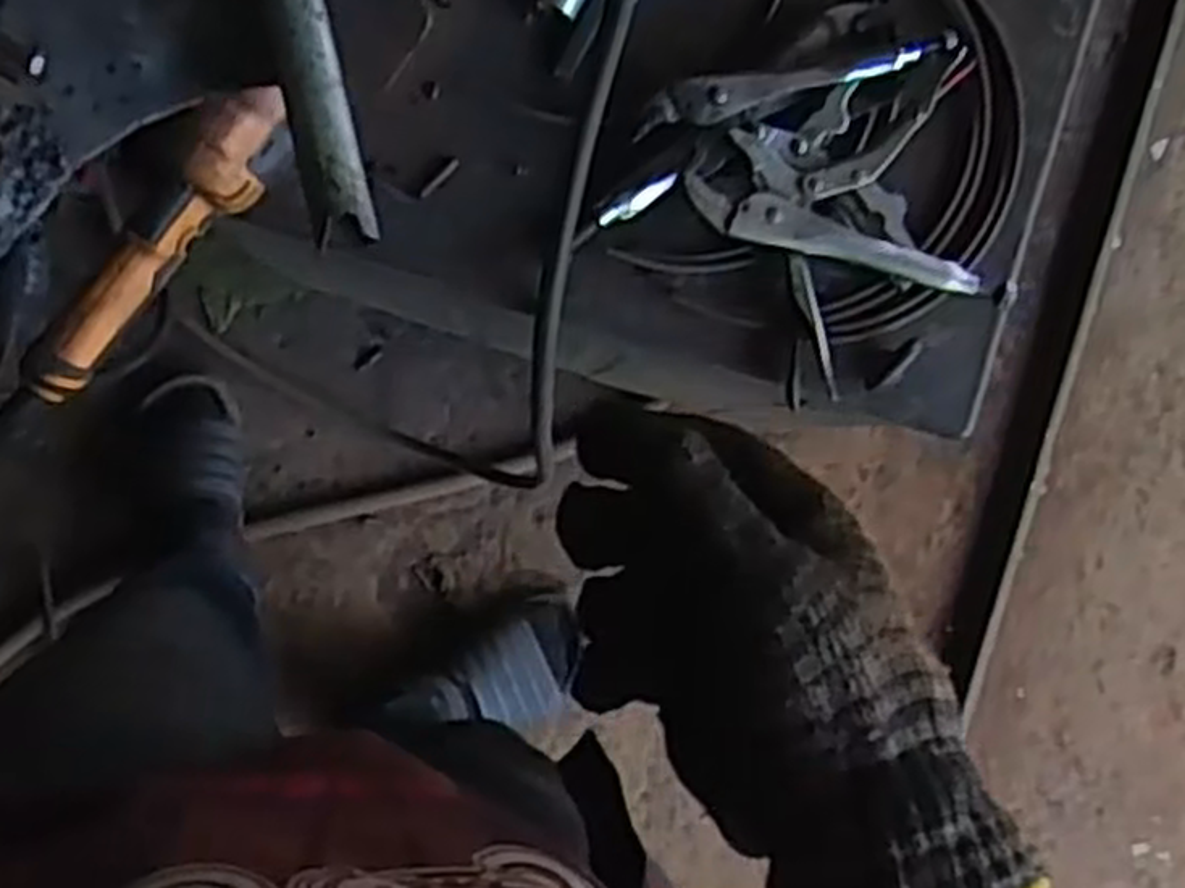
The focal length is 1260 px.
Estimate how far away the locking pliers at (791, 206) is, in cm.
68.7
